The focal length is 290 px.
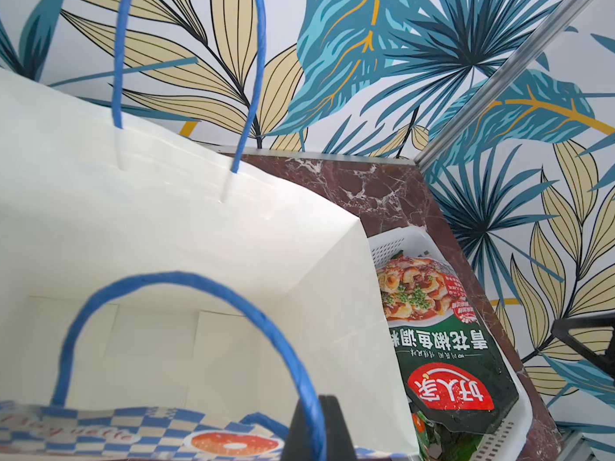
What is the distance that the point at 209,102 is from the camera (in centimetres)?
52.6

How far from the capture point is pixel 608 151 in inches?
22.28

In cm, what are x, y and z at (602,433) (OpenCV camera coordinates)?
(63.3, 40.7, 59.6)

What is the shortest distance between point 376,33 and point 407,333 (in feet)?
1.587

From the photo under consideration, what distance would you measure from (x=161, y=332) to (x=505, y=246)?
0.790 metres

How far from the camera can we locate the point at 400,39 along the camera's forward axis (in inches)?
21.87

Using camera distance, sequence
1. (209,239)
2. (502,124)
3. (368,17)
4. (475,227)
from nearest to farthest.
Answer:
1. (209,239)
2. (368,17)
3. (502,124)
4. (475,227)

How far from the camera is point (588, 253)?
598 millimetres

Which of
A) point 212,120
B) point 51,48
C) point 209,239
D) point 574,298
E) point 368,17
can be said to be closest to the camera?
point 209,239

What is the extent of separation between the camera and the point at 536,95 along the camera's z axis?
0.668 m

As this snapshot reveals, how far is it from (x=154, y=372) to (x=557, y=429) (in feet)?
2.642

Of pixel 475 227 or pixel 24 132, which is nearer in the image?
pixel 24 132

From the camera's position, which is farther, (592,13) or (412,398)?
(592,13)

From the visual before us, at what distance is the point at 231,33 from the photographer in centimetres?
44.8

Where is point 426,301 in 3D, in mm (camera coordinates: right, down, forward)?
(197, 109, 475)

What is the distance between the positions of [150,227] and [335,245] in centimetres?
16.3

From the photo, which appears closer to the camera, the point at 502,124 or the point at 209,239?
the point at 209,239

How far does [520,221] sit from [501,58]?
364 mm

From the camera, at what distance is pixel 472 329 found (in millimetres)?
437

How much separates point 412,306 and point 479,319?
0.340ft

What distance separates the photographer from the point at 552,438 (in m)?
0.587

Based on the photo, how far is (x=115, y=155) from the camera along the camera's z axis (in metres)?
0.202

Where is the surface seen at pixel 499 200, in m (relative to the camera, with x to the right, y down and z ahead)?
(0.497, -0.072, 0.747)
